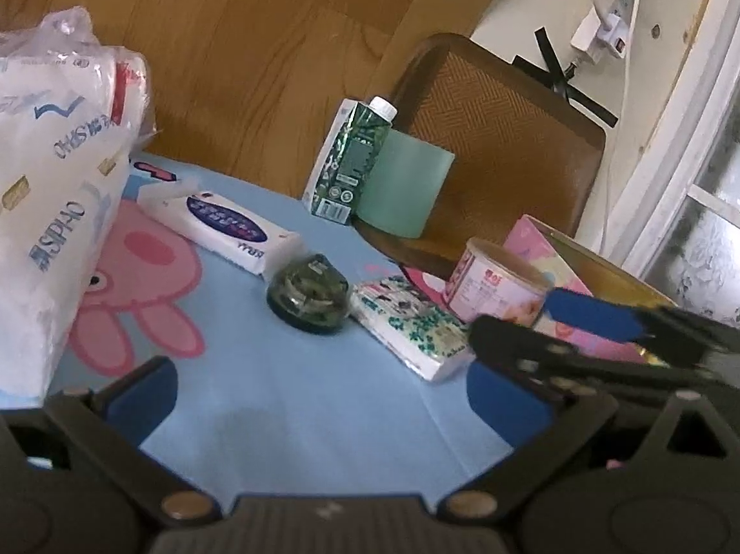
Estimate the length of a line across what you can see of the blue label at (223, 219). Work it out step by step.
True size ≈ 5.9 cm
Edge pixels: (187, 204), (268, 239)
Size in the image = √((268 - 187)² + (239 - 204)²) = 88 px
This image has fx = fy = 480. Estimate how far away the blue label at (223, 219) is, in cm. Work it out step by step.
Depth = focal length × true size / size in the image = 480 × 5.9 / 88 = 32.2 cm
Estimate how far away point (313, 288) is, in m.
0.28
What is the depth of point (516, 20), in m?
0.51
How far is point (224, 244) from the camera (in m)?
0.28
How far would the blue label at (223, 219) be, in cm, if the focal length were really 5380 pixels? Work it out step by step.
Depth = focal length × true size / size in the image = 5380 × 5.9 / 88 = 360.7 cm
